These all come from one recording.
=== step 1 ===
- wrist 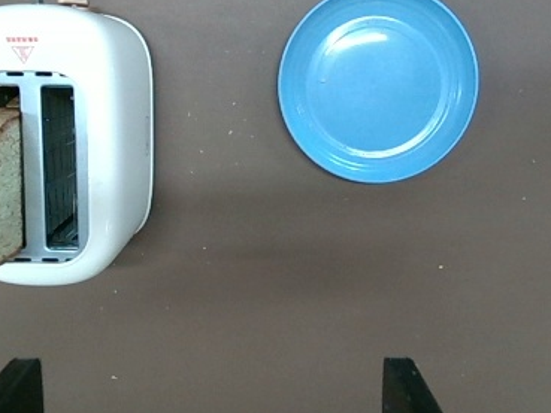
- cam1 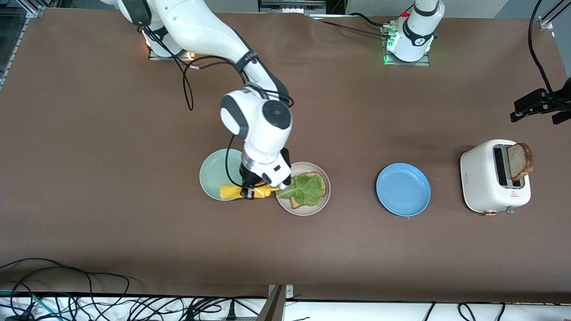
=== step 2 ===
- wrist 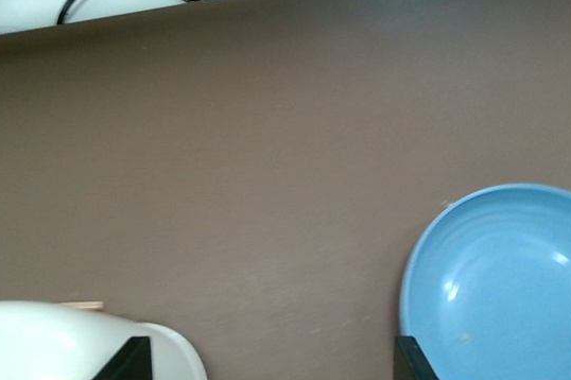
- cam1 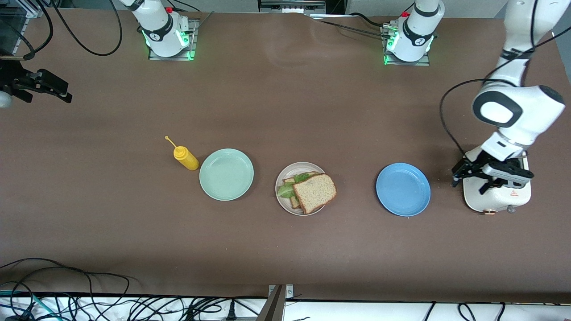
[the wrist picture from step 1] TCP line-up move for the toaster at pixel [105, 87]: left by 102 mm and up by 88 mm
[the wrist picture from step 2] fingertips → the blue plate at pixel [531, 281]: 226 mm
